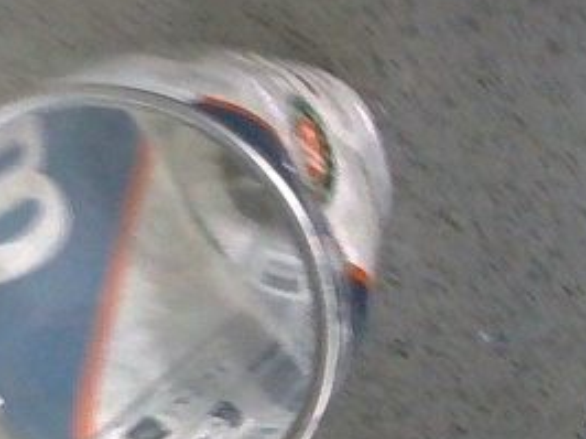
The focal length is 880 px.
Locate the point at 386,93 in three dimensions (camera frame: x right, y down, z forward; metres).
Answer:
(0.034, -0.047, 0.336)

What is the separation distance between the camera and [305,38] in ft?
1.104

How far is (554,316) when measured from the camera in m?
0.340

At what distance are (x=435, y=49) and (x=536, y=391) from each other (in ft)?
0.432

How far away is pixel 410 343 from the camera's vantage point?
346 mm

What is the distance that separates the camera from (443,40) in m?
0.332

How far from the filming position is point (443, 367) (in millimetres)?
346

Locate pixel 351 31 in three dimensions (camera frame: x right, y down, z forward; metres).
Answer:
(0.021, -0.070, 0.335)

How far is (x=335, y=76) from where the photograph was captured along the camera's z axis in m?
0.333

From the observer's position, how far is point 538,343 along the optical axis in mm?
341

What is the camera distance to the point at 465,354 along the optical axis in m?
0.344

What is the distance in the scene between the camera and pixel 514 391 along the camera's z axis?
0.345 m

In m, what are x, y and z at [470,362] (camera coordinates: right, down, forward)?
(0.065, 0.054, 0.345)
